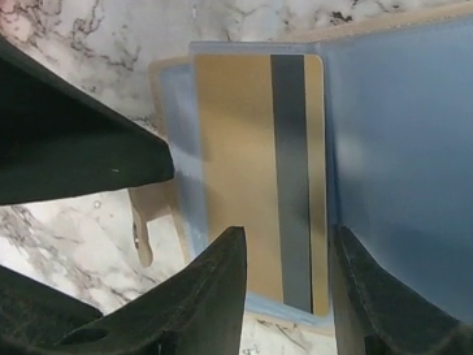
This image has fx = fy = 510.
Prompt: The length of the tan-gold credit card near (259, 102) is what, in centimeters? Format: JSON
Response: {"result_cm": 8.5}

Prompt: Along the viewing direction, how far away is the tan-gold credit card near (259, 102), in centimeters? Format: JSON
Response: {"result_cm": 16.3}

